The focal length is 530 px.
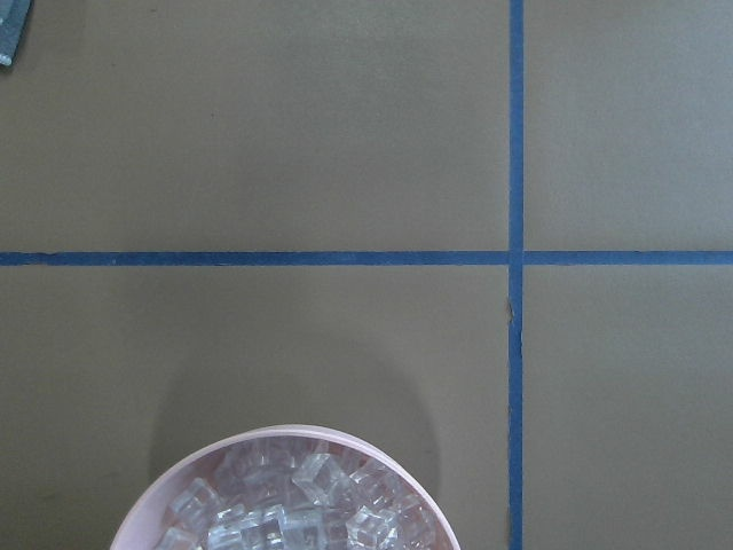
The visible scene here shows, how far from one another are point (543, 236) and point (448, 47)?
153mm

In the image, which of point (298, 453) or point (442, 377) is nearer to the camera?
point (298, 453)

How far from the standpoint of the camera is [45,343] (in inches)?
14.98

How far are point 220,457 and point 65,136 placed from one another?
25.2cm

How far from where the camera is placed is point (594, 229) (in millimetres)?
383

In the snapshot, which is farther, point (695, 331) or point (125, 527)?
point (695, 331)

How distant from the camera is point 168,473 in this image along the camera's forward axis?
0.921ft

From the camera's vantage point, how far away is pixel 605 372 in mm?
383

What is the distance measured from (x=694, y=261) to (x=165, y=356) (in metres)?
0.389

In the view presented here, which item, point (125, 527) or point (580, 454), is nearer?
point (125, 527)

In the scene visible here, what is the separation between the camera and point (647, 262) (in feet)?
1.258

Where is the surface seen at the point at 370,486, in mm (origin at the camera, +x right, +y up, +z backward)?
(2, -129, -321)

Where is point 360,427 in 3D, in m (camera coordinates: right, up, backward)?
(-0.006, -0.111, -0.381)

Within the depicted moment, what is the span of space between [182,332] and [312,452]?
0.136 metres

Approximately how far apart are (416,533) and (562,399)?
0.144 m

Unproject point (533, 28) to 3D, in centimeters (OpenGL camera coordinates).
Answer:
(11.9, 17.7, -38.3)

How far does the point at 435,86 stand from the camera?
0.382 metres

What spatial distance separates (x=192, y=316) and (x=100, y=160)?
0.428 feet

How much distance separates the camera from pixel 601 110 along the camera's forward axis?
38.3 cm

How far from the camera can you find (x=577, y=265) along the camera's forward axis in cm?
38.3

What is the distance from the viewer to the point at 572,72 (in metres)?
0.383
